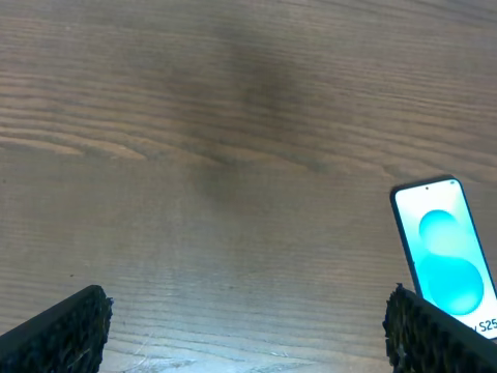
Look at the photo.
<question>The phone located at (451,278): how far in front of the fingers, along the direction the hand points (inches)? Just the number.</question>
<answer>7.0</answer>
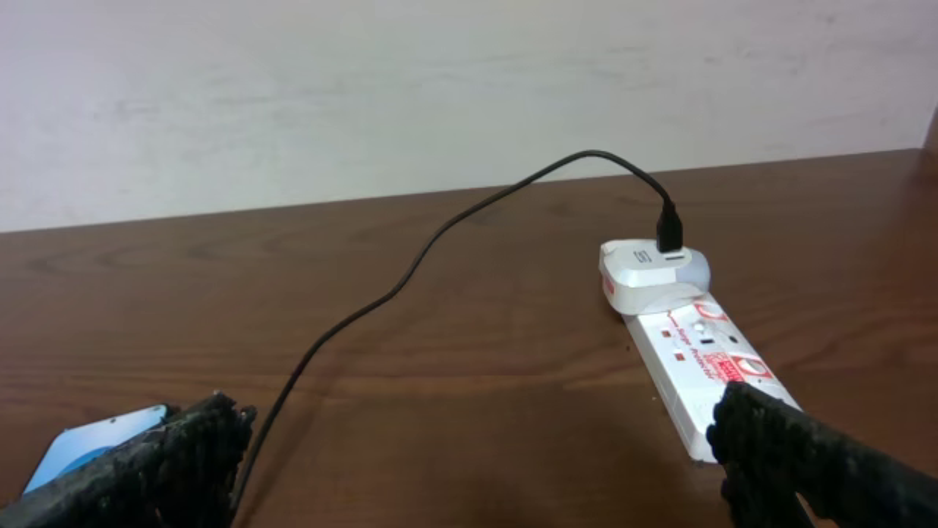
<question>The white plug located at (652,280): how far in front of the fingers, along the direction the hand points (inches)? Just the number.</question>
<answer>8.4</answer>
